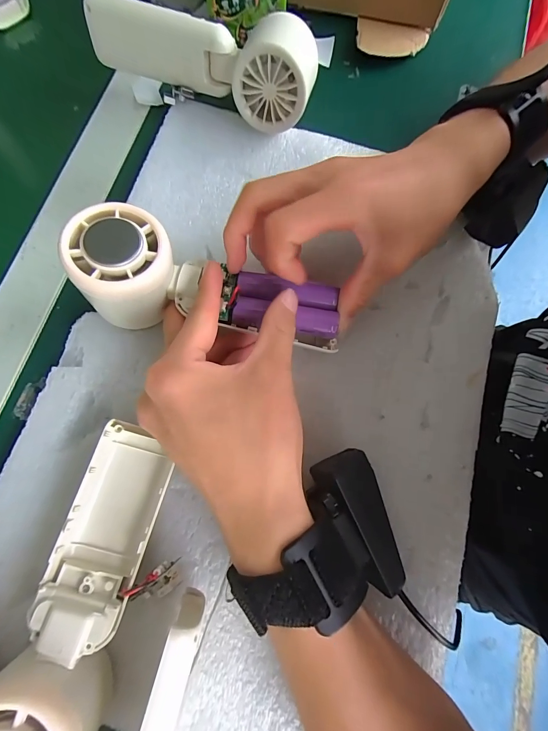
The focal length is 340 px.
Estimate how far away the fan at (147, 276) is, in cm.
20.9
